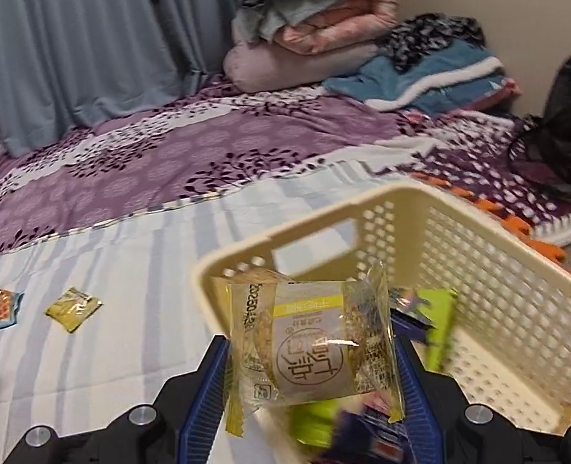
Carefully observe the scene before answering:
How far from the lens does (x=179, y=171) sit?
862 mm

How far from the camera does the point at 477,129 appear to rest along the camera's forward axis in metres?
0.895

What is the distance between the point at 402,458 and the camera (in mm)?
142

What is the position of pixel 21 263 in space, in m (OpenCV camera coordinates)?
(-0.541, 0.057, 0.621)

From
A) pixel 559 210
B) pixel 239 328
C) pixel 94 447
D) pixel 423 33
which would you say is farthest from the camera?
pixel 423 33

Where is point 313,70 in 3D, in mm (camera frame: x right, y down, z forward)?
(94, -578, 1249)

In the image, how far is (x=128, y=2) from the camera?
1161 millimetres

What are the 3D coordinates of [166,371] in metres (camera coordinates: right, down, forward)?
(-0.105, 0.119, 0.296)

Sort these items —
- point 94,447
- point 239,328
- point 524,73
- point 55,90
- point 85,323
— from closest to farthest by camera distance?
point 94,447
point 239,328
point 85,323
point 524,73
point 55,90

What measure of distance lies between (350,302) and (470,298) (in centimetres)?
18.6

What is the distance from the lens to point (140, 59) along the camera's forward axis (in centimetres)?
130.6

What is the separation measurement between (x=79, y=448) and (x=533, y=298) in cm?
25.0

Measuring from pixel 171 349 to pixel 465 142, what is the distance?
802 millimetres

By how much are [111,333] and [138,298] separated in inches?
2.23

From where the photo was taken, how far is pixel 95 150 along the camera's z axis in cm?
112.4

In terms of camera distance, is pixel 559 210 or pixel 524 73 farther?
pixel 524 73

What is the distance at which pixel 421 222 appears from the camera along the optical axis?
29.2 cm

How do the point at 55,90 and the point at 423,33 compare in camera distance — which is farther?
the point at 55,90

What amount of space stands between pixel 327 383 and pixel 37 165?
1.409 m

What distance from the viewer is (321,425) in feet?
0.668

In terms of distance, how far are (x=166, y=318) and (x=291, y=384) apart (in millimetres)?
279

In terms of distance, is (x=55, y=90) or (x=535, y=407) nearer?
(x=535, y=407)

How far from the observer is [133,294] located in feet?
1.309
